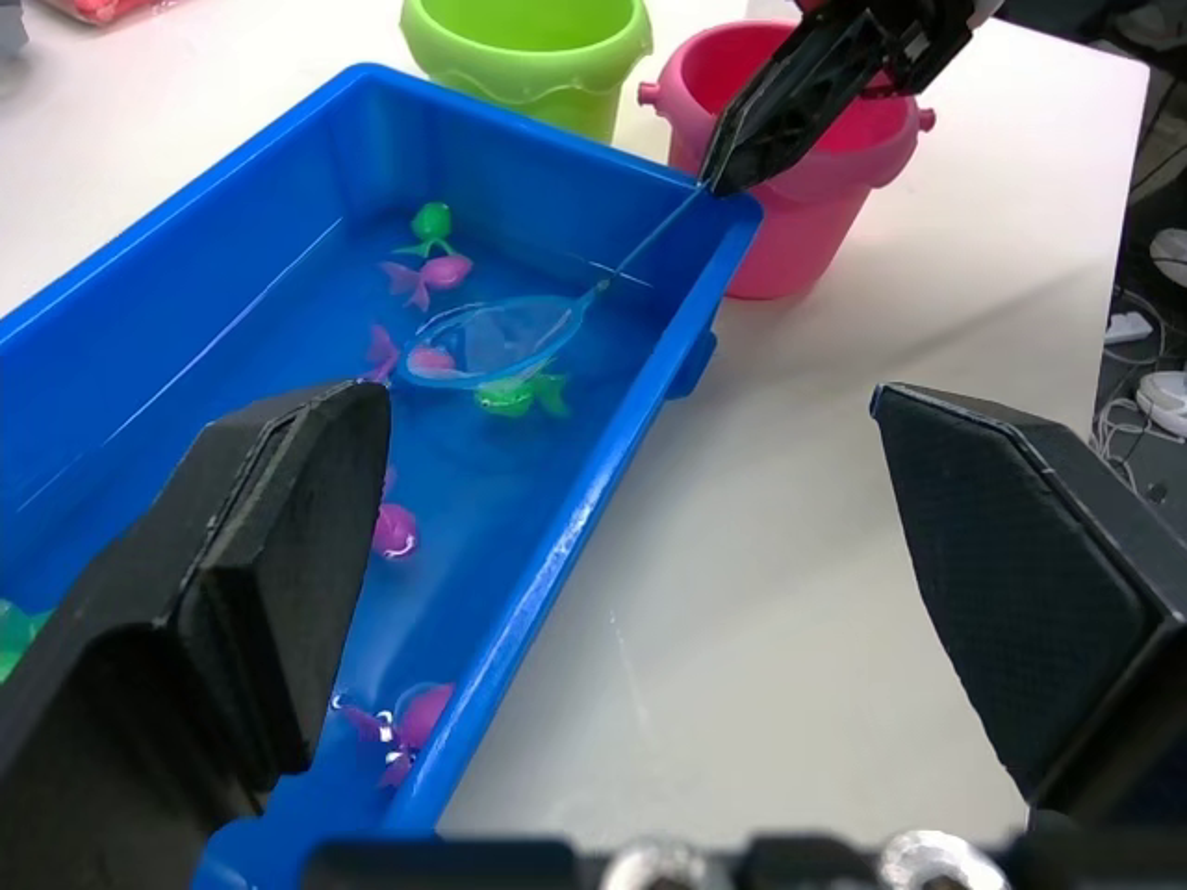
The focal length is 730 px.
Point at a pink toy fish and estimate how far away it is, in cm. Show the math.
Location: (442, 273)
Edge pixels: (390, 287), (462, 280)
Size in the image = √((462 - 390)² + (287 - 280)²) = 72 px
True size ≈ 3.4 cm
Distance from the camera = focal length × true size / size in the image = 730 × 3.4 / 72 = 34.5 cm
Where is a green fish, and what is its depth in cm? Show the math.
Location: (434, 221)
Edge pixels: (419, 209), (425, 257)
Size in the image = √((425 - 419)² + (257 - 209)²) = 48 px
True size ≈ 2.2 cm
Distance from the camera = focal length × true size / size in the image = 730 × 2.2 / 48 = 33.5 cm
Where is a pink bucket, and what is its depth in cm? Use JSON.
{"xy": [813, 203], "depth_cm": 29.7}
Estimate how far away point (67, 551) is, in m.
0.252
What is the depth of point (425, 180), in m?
0.339
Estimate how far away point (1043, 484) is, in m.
0.066
